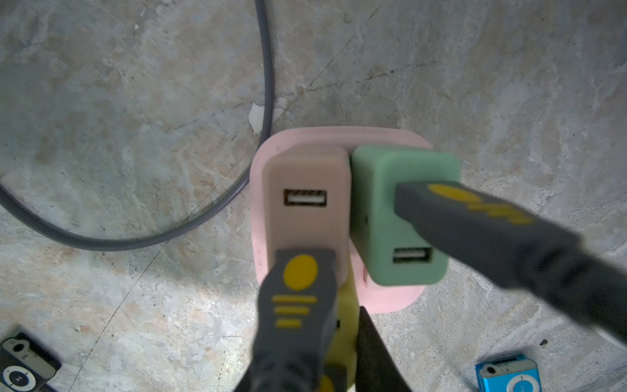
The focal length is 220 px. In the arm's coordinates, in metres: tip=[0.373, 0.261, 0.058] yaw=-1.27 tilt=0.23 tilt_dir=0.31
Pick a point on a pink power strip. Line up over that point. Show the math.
Pink power strip: at (382, 300)
Spot straight below the gripper: (320, 252)
Error right in the image ≈ 0.036 m
Error up in the image ≈ -0.013 m
Image right, in the arm's axes = (cos(yaw), sin(yaw)) = (cos(-1.27), sin(-1.27)) = (0.296, -0.955)
Image up, in the arm's axes = (-sin(yaw), cos(yaw)) = (0.955, 0.296)
Move = error right × image right + error up × image up = 0.036 × (0.296, -0.955) + (-0.013) × (0.955, 0.296) = (-0.002, -0.038) m
Target = tip + move = (0.373, 0.261) + (-0.002, -0.038) = (0.371, 0.223) m
Length of the move = √((-0.002)² + (-0.038)²) = 0.038 m
Lined up already (within 0.02 m)? 0.038 ≥ 0.02, so no
